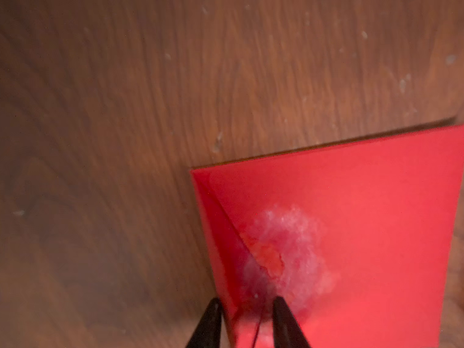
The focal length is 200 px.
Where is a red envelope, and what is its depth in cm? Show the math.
Pixel: (327, 226)
Endpoints: (213, 275), (451, 234)
Apparent span = sqrt((451 - 213)^2 + (275 - 234)^2) = 242 px
Physical span ≈ 11.0 cm
Distance from the camera = focal length * physical span / apparent span = 200 * 11.0 / 242 = 9.1 cm
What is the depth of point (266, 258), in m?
0.088
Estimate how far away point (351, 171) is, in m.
0.083
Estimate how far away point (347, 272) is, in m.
0.094
